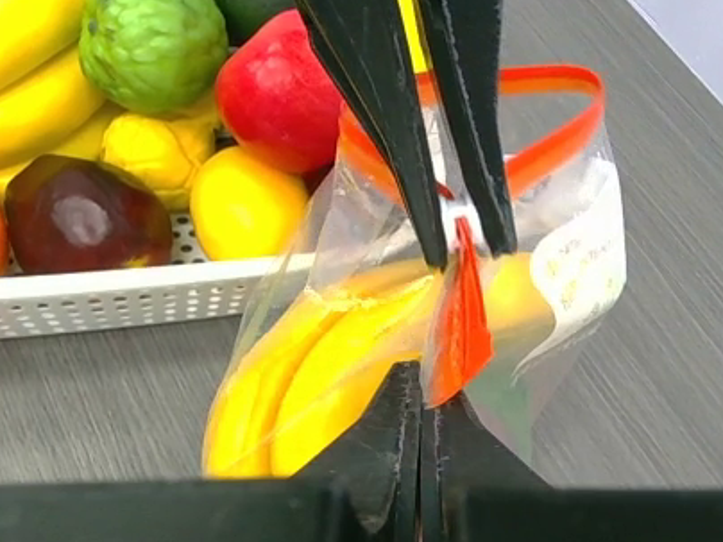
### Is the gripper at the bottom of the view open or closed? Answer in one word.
Closed

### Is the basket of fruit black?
No, the basket is white.

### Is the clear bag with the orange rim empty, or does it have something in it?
The bag has yellow bananas in it.

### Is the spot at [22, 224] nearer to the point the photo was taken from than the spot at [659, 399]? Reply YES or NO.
YES

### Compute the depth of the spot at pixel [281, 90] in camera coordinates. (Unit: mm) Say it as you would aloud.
three hundred thirty-nine millimetres

